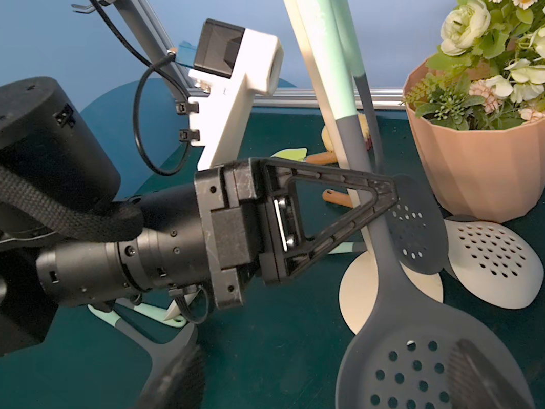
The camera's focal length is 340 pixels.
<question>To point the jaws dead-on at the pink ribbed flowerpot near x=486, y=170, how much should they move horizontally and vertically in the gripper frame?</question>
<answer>7.7 inches right, then 3.8 inches down.</answer>
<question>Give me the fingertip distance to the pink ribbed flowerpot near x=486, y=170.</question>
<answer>About 14.8 inches.</answer>
